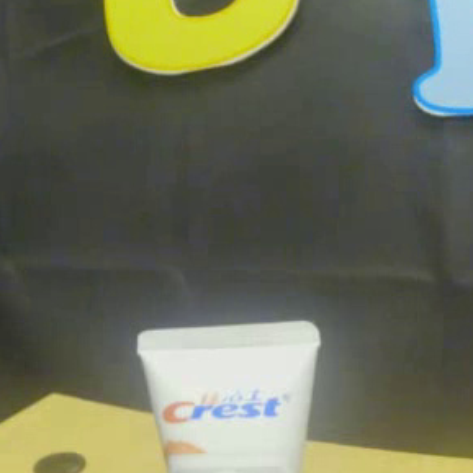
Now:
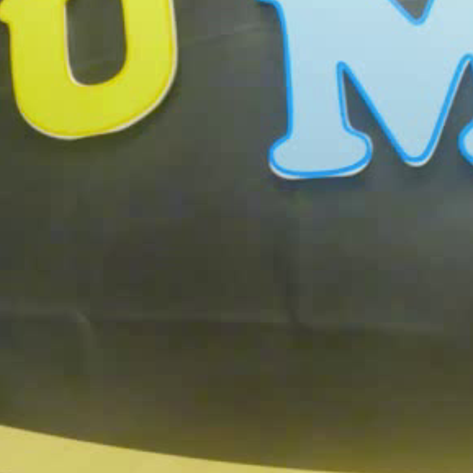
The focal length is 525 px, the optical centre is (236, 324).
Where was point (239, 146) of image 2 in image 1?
[371, 84]
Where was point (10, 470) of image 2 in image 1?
[84, 449]
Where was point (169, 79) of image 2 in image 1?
[291, 9]
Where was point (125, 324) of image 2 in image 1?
[232, 283]
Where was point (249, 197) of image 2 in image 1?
[384, 138]
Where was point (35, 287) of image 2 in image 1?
[125, 239]
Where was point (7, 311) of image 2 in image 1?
[89, 268]
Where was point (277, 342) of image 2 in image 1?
[418, 306]
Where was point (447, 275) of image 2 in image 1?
out of view
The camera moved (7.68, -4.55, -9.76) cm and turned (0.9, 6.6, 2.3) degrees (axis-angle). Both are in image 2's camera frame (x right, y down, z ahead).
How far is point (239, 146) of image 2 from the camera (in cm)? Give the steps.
Same point in image 1: (371, 84)
Lens distortion: too large to triangulate
Estimated depth ≈ 60.3 cm
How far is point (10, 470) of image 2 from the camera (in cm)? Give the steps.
Same point in image 1: (84, 449)
Lens distortion: too large to triangulate
Estimated depth ≈ 61.4 cm
